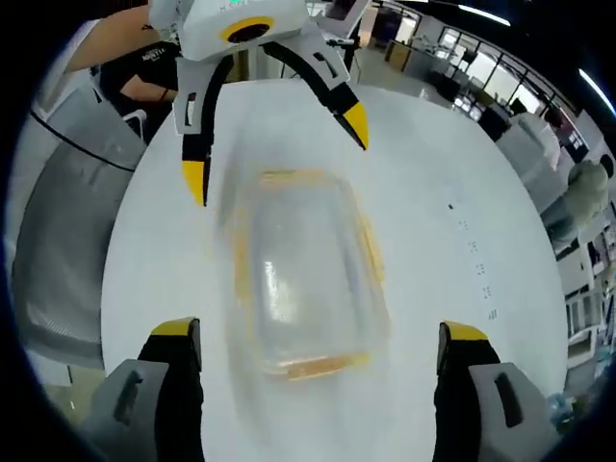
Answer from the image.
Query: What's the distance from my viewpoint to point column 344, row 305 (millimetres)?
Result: 216 millimetres
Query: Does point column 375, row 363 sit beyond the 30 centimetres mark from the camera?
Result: no
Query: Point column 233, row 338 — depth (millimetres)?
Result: 183 millimetres
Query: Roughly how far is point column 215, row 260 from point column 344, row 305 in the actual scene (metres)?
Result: 0.158 metres
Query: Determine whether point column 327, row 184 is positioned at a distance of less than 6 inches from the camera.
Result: no
